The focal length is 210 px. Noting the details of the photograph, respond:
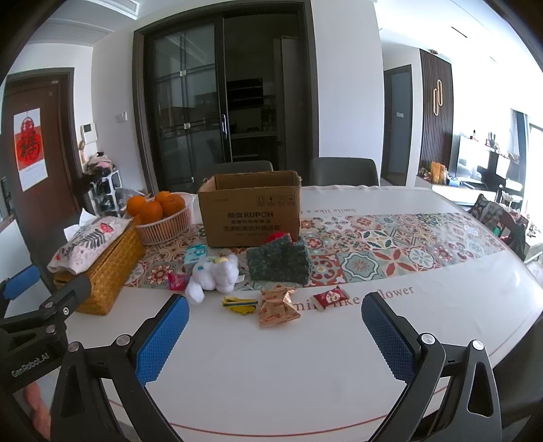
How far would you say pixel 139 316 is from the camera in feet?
1.083

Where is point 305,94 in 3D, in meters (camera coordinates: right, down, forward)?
(0.268, -1.192, 1.489)

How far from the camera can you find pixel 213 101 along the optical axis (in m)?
1.434

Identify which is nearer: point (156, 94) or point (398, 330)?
point (398, 330)

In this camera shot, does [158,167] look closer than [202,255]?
No

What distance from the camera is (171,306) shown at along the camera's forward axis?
0.298 ft

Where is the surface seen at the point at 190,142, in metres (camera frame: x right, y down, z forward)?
(-0.742, -0.805, 1.609)

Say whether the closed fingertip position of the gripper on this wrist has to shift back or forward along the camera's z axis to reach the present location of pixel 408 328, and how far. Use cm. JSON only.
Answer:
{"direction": "back", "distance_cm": 5.9}

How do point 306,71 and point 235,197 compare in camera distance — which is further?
point 306,71

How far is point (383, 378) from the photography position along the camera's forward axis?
218 millimetres

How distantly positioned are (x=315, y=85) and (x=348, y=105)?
0.310 m

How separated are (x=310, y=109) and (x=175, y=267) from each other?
5.145ft

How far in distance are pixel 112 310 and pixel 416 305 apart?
628 mm

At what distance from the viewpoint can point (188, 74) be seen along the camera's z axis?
127.8 cm

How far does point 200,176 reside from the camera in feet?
2.934

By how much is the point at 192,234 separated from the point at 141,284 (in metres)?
0.226

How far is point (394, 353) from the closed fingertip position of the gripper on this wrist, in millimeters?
80

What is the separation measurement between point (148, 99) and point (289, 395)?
7.051ft

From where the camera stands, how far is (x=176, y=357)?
266 millimetres

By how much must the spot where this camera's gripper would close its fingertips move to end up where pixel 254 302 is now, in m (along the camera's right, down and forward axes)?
(-0.036, 0.079, 0.208)

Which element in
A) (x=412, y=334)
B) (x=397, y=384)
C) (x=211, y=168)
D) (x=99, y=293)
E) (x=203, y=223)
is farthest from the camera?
(x=211, y=168)

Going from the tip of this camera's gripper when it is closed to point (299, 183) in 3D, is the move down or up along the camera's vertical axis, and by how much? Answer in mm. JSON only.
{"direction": "up", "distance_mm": 148}

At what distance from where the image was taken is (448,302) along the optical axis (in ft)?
1.007

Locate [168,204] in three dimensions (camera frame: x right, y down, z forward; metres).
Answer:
(-0.302, -0.085, 0.536)

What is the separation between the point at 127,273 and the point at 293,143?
171.4 cm

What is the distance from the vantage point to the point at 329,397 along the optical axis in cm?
21.0

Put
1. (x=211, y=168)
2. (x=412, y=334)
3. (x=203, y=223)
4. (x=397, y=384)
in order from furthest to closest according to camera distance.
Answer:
1. (x=211, y=168)
2. (x=203, y=223)
3. (x=397, y=384)
4. (x=412, y=334)
